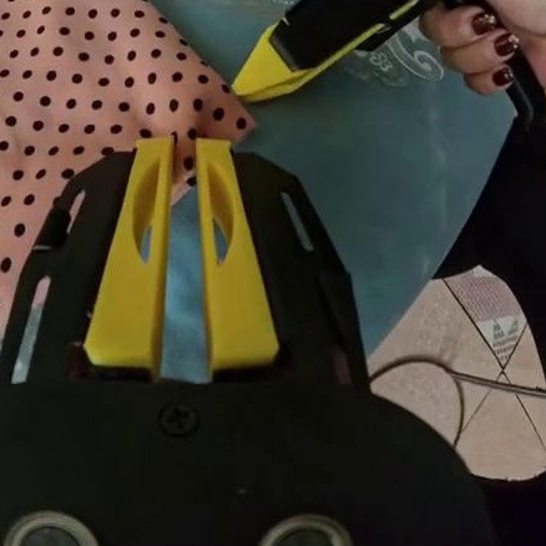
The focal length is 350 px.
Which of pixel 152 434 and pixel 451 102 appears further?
pixel 451 102

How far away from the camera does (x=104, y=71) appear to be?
0.749ft

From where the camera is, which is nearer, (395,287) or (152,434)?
(152,434)

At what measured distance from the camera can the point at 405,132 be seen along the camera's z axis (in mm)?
326

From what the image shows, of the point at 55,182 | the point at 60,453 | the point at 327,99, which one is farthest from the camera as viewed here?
the point at 327,99

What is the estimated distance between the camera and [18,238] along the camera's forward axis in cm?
20.5

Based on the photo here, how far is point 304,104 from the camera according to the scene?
296mm

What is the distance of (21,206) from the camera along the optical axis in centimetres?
20.8

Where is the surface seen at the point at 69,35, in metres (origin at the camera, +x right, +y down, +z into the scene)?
(-0.174, -0.201, 0.218)

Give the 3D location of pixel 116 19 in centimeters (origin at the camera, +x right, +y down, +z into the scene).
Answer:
(-13.1, -21.9, 22.8)

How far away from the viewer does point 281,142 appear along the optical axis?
28.8 cm

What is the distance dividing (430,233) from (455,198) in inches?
2.12

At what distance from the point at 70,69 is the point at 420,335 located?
127.8cm

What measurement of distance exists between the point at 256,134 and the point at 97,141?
0.133 m

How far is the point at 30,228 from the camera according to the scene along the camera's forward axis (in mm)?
208

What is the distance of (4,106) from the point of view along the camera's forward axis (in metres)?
0.203

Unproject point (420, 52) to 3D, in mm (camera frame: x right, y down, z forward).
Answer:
(189, -234, 344)

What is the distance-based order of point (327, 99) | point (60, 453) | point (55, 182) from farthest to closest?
point (327, 99)
point (55, 182)
point (60, 453)

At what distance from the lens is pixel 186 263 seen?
0.834ft

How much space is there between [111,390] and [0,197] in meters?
0.237

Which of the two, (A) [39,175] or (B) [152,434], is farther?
(A) [39,175]

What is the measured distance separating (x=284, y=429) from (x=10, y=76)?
32.3 cm

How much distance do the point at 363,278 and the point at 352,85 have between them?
0.601 feet
